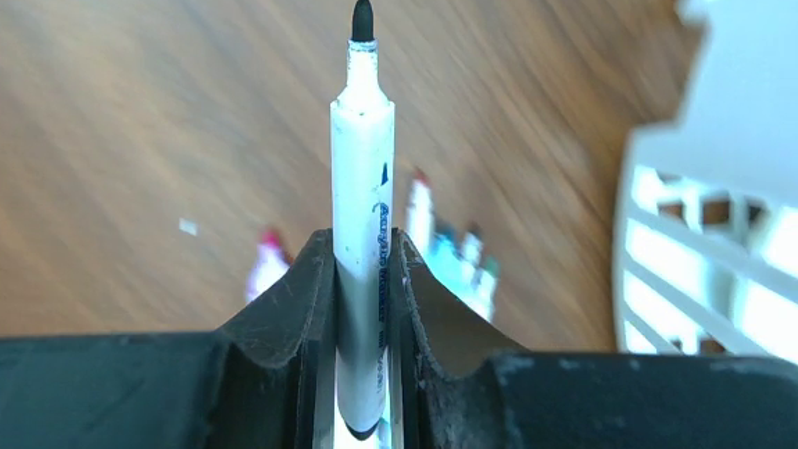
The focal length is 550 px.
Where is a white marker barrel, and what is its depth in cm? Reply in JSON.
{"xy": [361, 113], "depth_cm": 10.6}
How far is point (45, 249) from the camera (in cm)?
23.7
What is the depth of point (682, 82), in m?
0.241
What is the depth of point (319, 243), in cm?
13.1
